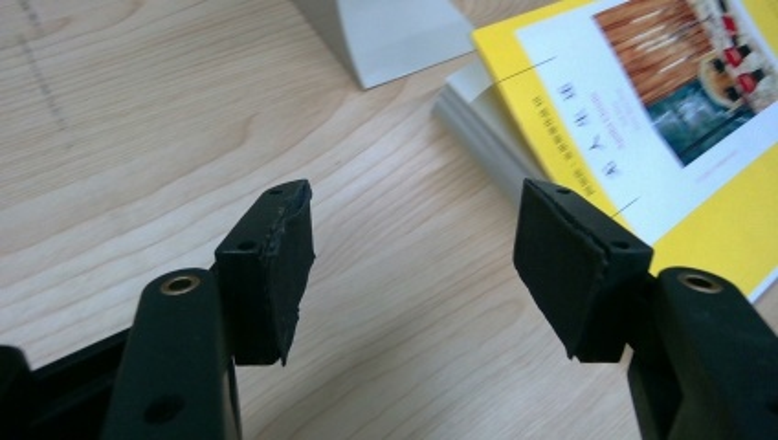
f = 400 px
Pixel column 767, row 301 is 0 cm above the tabletop.
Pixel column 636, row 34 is 4 cm above the tabletop.
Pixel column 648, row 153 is 2 cm above the tabletop.
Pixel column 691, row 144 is 2 cm above the tabletop.
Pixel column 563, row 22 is 5 cm above the tabletop.
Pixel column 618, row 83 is 3 cm above the tabletop.
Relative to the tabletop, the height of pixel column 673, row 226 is 2 cm.
